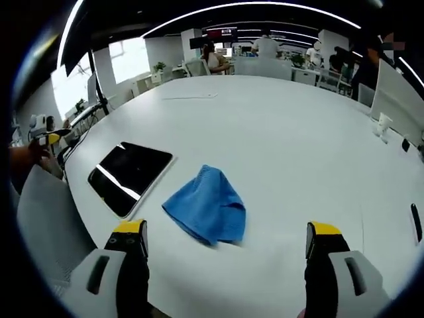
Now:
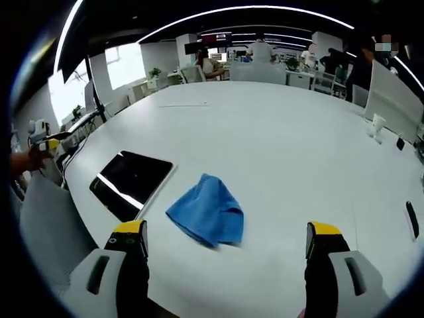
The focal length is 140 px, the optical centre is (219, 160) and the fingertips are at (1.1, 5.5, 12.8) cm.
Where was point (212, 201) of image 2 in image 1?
[213, 194]
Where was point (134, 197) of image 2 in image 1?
[133, 189]
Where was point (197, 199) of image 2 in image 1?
[196, 191]
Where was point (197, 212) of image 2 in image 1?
[195, 207]
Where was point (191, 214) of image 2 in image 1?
[189, 209]
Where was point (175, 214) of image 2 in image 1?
[172, 209]
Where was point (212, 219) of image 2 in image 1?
[212, 215]
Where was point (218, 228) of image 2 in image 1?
[218, 224]
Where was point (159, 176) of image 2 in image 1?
[158, 167]
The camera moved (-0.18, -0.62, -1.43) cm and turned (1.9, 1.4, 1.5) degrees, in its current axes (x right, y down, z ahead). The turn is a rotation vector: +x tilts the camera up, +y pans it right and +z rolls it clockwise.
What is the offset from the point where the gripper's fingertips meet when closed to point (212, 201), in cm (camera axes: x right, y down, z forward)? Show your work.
Match in image 1: (213, 194)
Lens distortion: small
With the camera's turn undone = (213, 194) rotated by (-1.9, -1.4, -1.5) degrees = (210, 199)
Parallax in x = 210 - 212 = -2 px, too small to triangulate
Depth by eye ≈ 18.9 cm
Right of the camera = (x - centre x) * depth / focal length = (212 - 219) * 18.9 / 140 = -0.9 cm
Down from the camera = (y - centre y) * depth / focal length = (201 - 160) * 18.9 / 140 = 5.5 cm
Offset = (right, down, depth) - fingertips = (-0.9, 5.5, 18.9) - (1.1, 5.5, 12.8) = (-2.0, 0.0, 6.1) cm
Between the fingers? no
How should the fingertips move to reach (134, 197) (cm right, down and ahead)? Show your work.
Match in image 1: (133, 189)
Lens distortion: too large to triangulate
Depth by eye ≈ 21.5 cm
Right of the camera ≈ -15.5 cm
Down from the camera ≈ 6.6 cm
Offset = (right, down, depth) - fingertips = (-15.5, 6.6, 21.5) - (1.1, 5.5, 12.8) = (-16.6, 1.1, 8.7) cm
Between the fingers? no
